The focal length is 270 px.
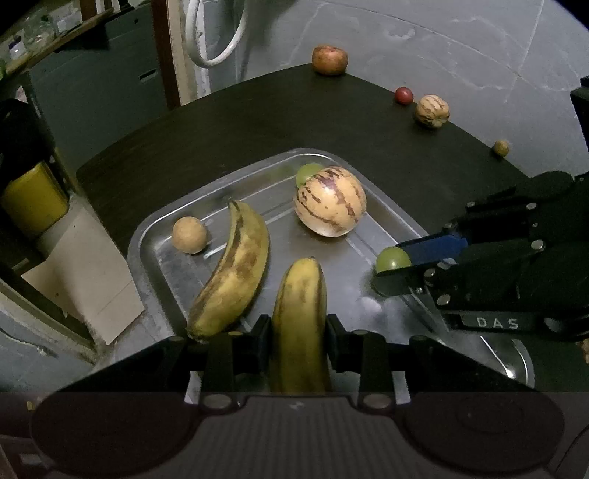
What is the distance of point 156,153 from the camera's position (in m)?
0.266

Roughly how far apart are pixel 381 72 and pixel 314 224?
0.405 m

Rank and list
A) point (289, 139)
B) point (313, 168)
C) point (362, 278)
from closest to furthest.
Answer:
point (362, 278), point (313, 168), point (289, 139)

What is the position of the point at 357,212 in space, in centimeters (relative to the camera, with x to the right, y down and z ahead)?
(4.2, -3.0, 18.8)

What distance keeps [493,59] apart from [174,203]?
481mm

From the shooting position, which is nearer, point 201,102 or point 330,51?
point 201,102

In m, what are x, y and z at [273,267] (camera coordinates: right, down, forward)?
(-0.018, 0.009, 0.202)

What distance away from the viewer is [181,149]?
0.892ft

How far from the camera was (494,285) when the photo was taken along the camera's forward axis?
0.317 feet

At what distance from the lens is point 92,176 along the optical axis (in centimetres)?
24.3

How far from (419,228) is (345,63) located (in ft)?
1.236

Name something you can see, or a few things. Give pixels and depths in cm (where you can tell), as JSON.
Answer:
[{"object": "metal tray", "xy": [155, 236], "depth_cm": 19.7}, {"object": "small striped melon", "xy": [431, 111], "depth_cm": 31.4}, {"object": "reddish apple", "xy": [330, 60], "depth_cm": 38.8}, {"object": "yellow container", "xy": [33, 199]}, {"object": "small tan round fruit", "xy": [190, 235], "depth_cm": 18.3}, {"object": "yellow banana", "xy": [300, 295], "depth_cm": 14.6}]

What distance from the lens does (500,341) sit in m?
0.170

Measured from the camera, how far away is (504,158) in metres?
0.346

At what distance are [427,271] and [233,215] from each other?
13.5cm

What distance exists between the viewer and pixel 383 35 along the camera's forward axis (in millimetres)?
346

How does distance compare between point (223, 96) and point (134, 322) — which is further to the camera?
point (134, 322)

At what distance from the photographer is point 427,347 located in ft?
0.280
